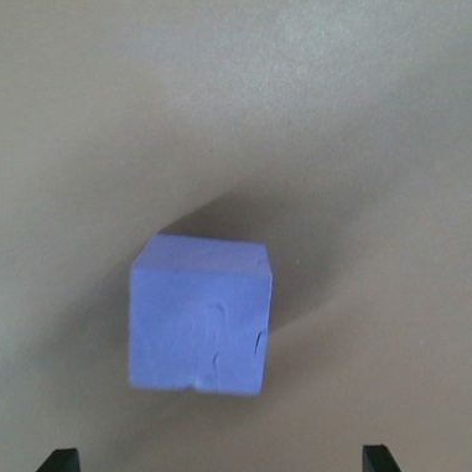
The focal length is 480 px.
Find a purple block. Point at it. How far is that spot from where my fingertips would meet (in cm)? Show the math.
Where the fingertips would meet: at (223, 452), depth ≈ 16.4 cm
Purple block: at (200, 291), depth ≈ 21.5 cm
Forward = object depth - fingertip depth = 21.5 - 16.4 = 5.1 cm
Right of the fingertips ≈ -1.4 cm
Down from the fingertips ≈ -5.4 cm
Distance = √(forward² + right² + down²) = √(5.1² + (-1.4)² + (-5.4)²) = 7.6 cm
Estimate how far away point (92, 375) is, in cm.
28.5
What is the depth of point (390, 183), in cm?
25.4
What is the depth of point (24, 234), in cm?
25.9
